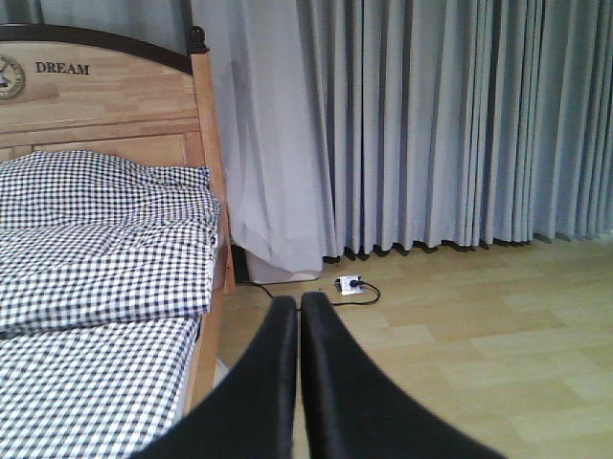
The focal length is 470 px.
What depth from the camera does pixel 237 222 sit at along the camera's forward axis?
2.062 metres

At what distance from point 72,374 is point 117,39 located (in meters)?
1.305

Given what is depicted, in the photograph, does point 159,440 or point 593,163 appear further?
point 593,163

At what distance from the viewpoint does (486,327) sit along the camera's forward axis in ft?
5.896

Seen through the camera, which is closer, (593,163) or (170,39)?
(170,39)

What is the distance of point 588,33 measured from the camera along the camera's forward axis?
216.6cm

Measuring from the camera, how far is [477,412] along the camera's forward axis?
55.15 inches

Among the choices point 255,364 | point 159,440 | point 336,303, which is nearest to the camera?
point 159,440

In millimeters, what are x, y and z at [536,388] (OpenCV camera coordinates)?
(735, 554, 1484)

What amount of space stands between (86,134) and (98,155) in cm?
10.9

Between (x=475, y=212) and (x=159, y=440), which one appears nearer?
(x=159, y=440)

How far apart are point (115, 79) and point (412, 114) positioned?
126.7 cm

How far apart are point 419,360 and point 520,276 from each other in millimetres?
801

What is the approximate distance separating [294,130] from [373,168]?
443 mm

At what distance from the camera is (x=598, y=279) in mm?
2086

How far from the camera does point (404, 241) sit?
93.70 inches

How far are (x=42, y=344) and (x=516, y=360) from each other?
1.420m

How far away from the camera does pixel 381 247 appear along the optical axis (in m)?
2.379

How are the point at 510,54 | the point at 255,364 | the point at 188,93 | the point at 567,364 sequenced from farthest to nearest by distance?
the point at 510,54 > the point at 188,93 > the point at 567,364 > the point at 255,364

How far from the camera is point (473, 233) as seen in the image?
2378 millimetres

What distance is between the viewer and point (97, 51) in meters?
1.774

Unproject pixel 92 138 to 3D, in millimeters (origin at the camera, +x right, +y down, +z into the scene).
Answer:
(-797, -277, 1860)

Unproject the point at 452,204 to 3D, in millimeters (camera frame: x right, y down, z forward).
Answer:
(767, -25, 2372)
